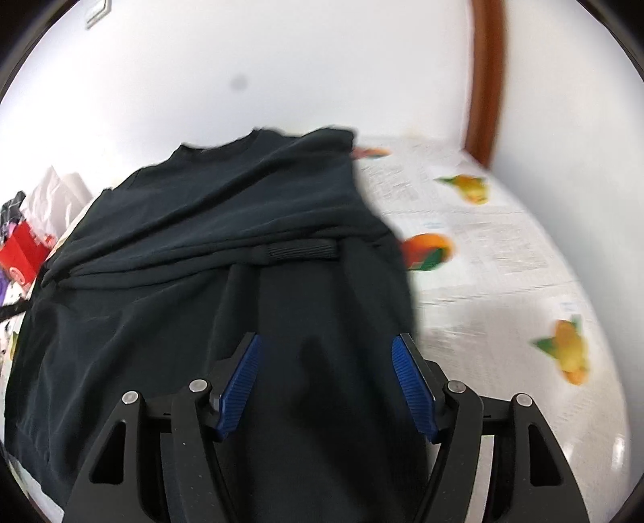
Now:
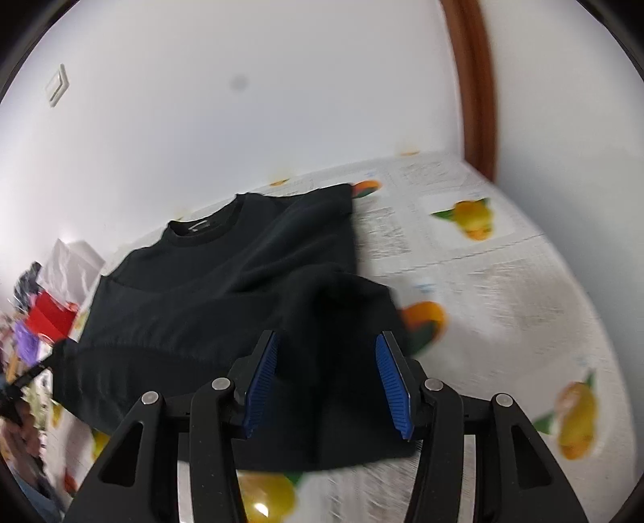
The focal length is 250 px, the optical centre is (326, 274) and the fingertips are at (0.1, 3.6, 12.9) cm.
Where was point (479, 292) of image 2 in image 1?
[478, 238]
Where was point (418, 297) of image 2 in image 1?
[424, 230]
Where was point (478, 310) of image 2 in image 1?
[477, 249]
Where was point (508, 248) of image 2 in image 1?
[502, 214]
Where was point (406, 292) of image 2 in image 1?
[412, 226]
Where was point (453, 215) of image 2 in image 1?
[455, 182]
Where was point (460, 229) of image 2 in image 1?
[461, 194]
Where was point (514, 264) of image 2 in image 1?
[507, 225]
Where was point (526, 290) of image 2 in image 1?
[517, 244]
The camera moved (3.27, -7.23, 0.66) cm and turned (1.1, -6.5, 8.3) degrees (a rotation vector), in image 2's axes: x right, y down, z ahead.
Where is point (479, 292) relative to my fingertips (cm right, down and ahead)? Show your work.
Same point in image 1: (478, 238)
Lens distortion: too large to triangulate
Estimated depth ~ 19.0 cm
Right of the camera ~ 13.6 cm
Down from the camera ~ 1.6 cm
From the fingertips = (right, down, depth) - fingertips = (13.6, 1.6, 19.0) - (0.1, 3.6, 12.9) = (13.5, -2.0, 6.1) cm
Between the fingers? no
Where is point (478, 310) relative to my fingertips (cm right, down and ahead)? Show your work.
Same point in image 1: (477, 249)
Lens distortion: too large to triangulate
Estimated depth ~ 18.0 cm
Right of the camera ~ 12.8 cm
Down from the camera ~ 3.1 cm
From the fingertips = (right, down, depth) - fingertips = (12.8, 3.1, 18.0) - (0.1, 3.6, 12.9) = (12.7, -0.5, 5.1) cm
Between the fingers? no
